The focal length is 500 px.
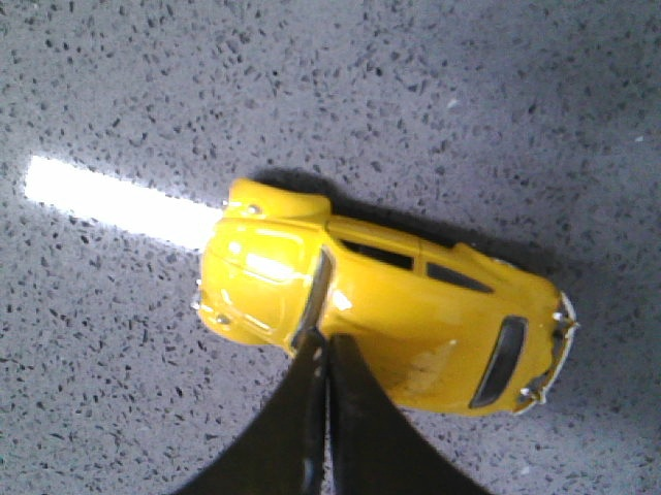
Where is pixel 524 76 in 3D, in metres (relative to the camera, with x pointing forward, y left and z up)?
(0.150, -0.056, 0.047)

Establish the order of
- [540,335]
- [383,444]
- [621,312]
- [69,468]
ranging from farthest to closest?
1. [69,468]
2. [621,312]
3. [540,335]
4. [383,444]

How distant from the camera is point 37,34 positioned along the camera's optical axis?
160 mm

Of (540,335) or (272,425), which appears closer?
(272,425)

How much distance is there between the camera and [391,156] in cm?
15.7

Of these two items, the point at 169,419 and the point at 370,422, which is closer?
the point at 370,422

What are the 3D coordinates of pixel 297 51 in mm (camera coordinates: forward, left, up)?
(154, 11, 56)

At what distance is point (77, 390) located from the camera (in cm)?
17.9

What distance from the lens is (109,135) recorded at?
16.3 centimetres

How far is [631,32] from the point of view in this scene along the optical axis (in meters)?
0.146

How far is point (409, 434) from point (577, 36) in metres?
0.127

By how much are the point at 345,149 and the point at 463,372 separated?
74 millimetres

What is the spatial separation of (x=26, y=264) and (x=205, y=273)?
7.4cm

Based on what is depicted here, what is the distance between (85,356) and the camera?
0.177 m

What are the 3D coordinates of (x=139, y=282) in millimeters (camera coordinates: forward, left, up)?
(171, 65, -15)

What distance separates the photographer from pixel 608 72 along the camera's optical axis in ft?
0.486

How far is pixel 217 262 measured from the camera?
5.55 inches

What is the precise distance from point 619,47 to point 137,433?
0.198 meters

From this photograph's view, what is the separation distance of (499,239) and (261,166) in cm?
7.8

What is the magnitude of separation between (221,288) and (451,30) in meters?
0.100

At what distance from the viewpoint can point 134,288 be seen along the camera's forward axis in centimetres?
17.1

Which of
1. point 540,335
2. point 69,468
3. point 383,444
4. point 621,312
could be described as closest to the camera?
point 383,444

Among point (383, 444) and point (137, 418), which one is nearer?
point (383, 444)
